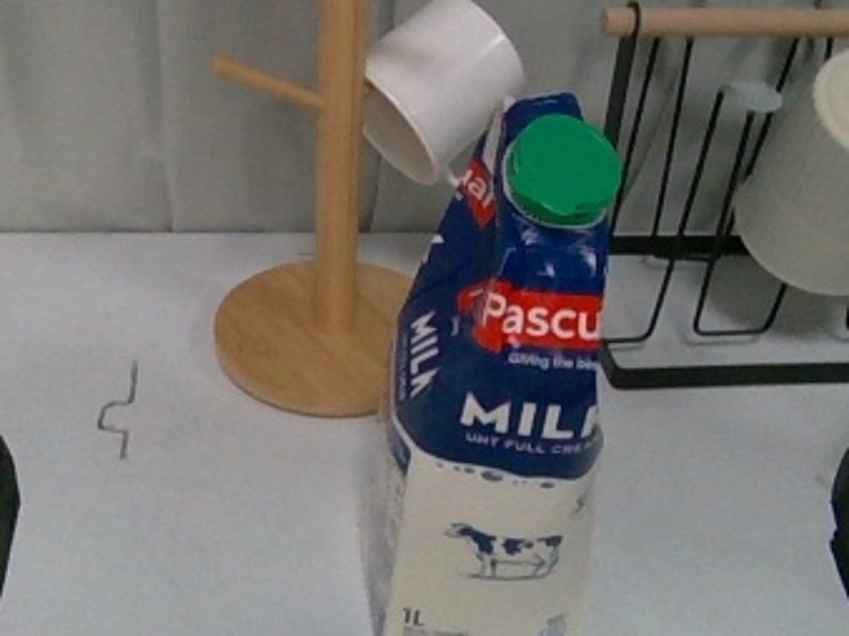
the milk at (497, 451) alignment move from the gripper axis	right: 4.5 cm, down: 13.4 cm
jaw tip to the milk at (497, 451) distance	20.5 cm
